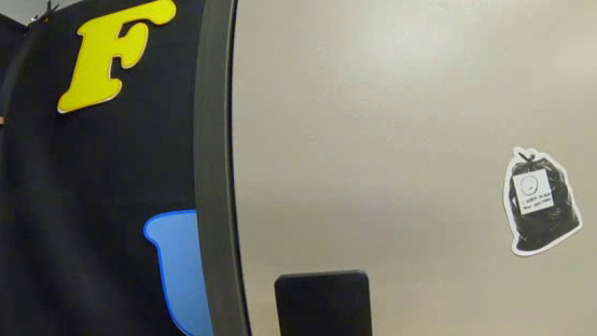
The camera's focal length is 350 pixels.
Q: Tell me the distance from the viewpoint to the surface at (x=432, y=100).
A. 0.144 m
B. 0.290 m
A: A. 0.144 m
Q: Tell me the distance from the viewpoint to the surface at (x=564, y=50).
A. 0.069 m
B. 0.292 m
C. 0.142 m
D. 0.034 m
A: C. 0.142 m
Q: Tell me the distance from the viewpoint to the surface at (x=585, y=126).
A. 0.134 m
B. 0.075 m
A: A. 0.134 m
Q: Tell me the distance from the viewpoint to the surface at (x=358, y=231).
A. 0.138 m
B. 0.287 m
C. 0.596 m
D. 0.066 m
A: A. 0.138 m
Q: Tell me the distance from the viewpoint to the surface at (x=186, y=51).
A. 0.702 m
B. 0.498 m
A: A. 0.702 m
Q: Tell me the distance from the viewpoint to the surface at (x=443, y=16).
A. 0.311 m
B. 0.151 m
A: B. 0.151 m
